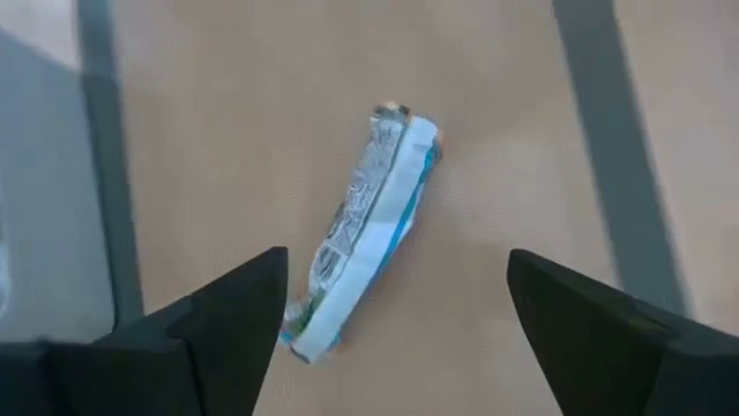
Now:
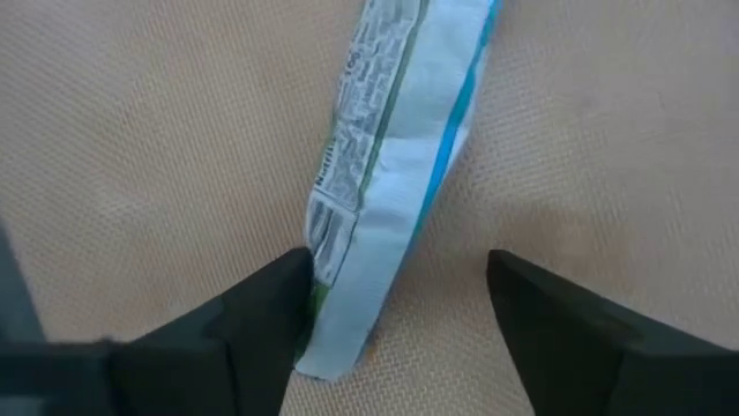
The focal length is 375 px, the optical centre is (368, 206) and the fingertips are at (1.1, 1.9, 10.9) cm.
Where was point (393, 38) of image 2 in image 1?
[376, 175]
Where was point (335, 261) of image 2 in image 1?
[333, 278]
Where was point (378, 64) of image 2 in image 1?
[368, 186]
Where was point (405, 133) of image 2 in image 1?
[379, 220]
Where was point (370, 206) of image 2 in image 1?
[356, 252]
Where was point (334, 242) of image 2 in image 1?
[334, 268]
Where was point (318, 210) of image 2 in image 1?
[325, 252]
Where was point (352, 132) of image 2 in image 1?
[352, 216]
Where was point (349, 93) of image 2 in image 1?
[352, 196]
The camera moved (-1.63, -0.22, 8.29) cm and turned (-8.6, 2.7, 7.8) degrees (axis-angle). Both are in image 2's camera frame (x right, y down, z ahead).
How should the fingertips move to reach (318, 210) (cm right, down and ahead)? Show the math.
Same point in image 1: (325, 252)
Lens distortion: small
Without the rotation = (325, 252) rotated by (8.6, -2.7, -7.8) degrees = (310, 202)
Parallax in x = 310 - 318 = -8 px, too small to triangulate
Depth by eye ≈ 10.2 cm
Right of the camera = (x - centre x) × depth / focal length = (318 - 368) × 10.2 / 375 = -1.4 cm
Down from the camera = (y - centre y) × depth / focal length = (210 - 206) × 10.2 / 375 = 0.1 cm
Offset = (right, down, depth) - fingertips = (-1.4, 0.1, 10.2) - (1.1, 1.9, 10.9) = (-2.5, -1.8, -0.7) cm
Between the fingers? no
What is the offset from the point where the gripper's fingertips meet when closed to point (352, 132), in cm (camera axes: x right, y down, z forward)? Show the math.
Same point in image 1: (352, 216)
Lens distortion: small
Without the rotation = (352, 216) rotated by (8.6, -2.7, -7.8) degrees = (332, 163)
Parallax in y = 163 - 132 = 31 px
Pixels from centre = 163 - 206 = -43 px
Depth = (focal length × move down - pixels from centre × move ahead) / parallax = (375 × (-0.22) - (-43) × 8.29) / 31 = (-82.5 - (-356.47)) / 31 = 273.97 / 31 = 8.8 cm
Right of the camera = (x - centre x) × depth / focal length = (352 - 368) × 8.8 / 375 = -0.4 cm
Down from the camera = (y - centre y) × depth / focal length = (132 - 206) × 8.8 / 375 = -1.7 cm
Offset = (right, down, depth) - fingertips = (-0.4, -1.7, 8.8) - (1.1, 1.9, 10.9) = (-1.5, -3.6, -2.1) cm
Between the fingers? no
